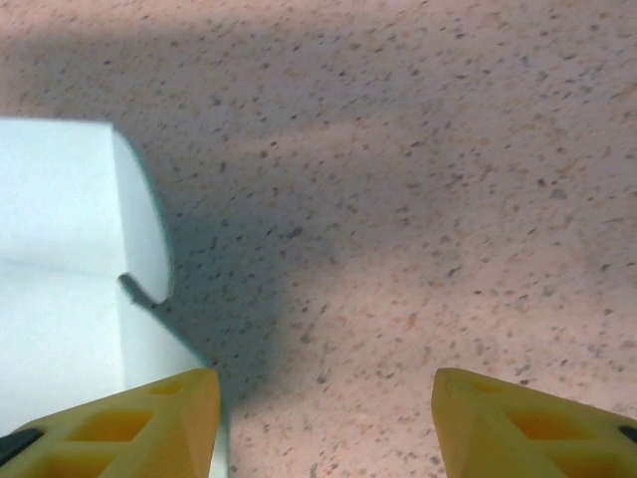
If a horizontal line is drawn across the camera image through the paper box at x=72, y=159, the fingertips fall below it.
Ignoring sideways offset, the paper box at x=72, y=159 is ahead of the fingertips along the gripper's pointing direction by 1.2 inches.
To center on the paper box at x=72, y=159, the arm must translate left.
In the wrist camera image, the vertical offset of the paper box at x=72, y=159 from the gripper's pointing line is 1.9 inches up.
